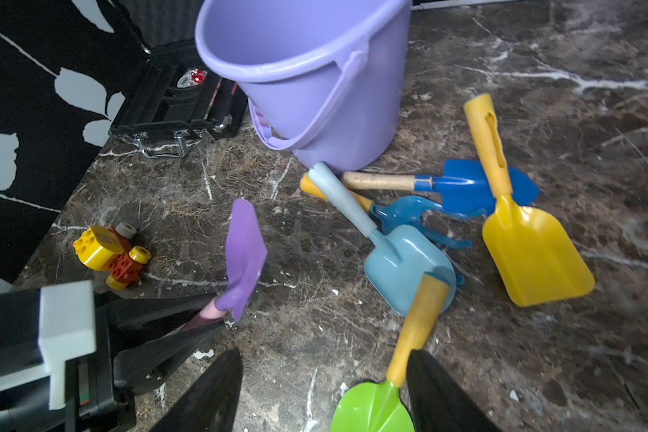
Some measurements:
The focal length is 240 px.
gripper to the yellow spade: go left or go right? right
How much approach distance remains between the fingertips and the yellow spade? roughly 13.1 cm
